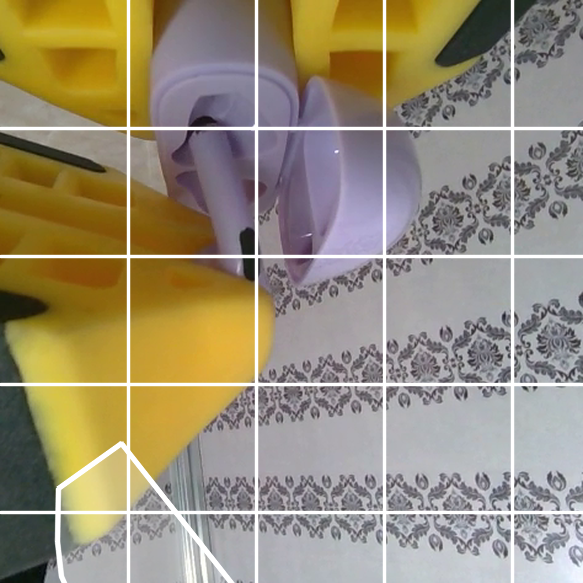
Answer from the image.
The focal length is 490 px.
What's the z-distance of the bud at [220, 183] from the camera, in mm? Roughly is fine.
It's about 69 mm away.

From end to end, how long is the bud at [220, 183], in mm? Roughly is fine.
Around 24 mm long.

